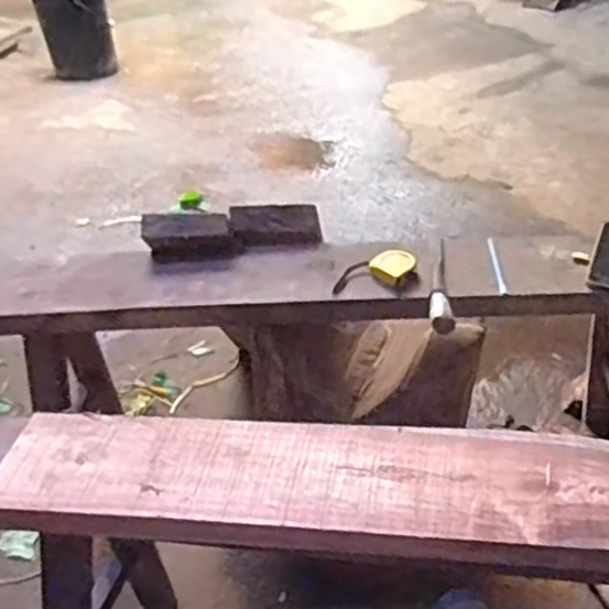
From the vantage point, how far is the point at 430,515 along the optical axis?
0.653 meters

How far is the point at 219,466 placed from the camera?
73.7cm

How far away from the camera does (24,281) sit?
1.170 metres

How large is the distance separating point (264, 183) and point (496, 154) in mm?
752

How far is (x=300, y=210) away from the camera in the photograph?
3.731ft

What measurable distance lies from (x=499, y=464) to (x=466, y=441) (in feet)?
0.145

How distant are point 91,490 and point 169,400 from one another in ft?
3.007

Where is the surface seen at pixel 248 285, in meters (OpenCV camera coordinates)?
(-0.074, -0.021, 1.087)

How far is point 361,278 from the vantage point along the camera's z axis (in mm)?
1048

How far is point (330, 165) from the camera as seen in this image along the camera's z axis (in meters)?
2.606

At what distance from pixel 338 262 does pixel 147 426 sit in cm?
41.7

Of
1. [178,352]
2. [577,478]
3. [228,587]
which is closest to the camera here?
[577,478]

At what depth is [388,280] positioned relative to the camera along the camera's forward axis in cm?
103.7

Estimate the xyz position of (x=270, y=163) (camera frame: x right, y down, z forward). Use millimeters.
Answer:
(-102, -454, 2681)

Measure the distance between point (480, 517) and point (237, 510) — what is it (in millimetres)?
223

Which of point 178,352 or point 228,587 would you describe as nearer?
point 228,587

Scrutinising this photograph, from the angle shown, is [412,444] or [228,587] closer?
[412,444]

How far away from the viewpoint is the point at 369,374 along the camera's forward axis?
1189mm

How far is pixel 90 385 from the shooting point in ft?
4.278

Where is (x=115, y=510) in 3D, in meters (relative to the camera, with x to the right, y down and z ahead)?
(-0.176, 0.194, 0.709)

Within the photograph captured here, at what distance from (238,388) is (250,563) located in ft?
1.624

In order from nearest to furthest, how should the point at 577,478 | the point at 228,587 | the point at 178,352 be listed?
the point at 577,478 → the point at 228,587 → the point at 178,352
